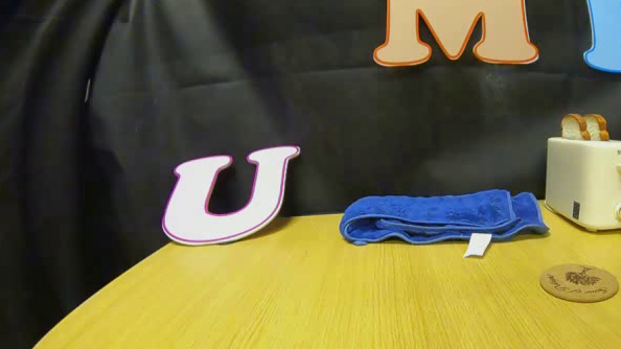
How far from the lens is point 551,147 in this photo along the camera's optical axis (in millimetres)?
542

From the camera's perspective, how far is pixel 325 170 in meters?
0.797

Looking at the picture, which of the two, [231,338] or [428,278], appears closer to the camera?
[231,338]

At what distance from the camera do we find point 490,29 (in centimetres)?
58.4

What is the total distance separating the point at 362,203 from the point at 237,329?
405 millimetres

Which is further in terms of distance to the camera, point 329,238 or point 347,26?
point 347,26

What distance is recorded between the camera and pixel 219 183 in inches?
33.23

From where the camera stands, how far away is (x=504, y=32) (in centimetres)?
57.8

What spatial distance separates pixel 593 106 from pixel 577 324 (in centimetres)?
64.7

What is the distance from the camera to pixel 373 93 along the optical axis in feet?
2.327

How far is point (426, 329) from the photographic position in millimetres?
256

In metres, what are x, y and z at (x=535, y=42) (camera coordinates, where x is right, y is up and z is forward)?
(0.454, 0.359, 0.566)

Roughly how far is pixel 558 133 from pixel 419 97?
13.26 inches

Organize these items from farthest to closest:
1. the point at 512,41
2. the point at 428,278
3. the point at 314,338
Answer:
the point at 512,41
the point at 428,278
the point at 314,338

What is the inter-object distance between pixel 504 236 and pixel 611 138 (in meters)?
0.465

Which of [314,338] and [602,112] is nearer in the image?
[314,338]

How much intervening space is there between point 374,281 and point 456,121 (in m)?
0.467

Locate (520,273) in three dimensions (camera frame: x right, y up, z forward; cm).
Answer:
(24.4, -13.5, 32.4)

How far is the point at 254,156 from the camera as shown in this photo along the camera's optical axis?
835 millimetres

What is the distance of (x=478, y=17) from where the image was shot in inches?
23.01

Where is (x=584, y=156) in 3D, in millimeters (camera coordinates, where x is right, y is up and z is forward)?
(426, 48, 400)

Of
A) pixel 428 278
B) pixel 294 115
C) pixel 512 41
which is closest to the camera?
pixel 428 278

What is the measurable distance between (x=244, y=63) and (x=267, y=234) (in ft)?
1.525
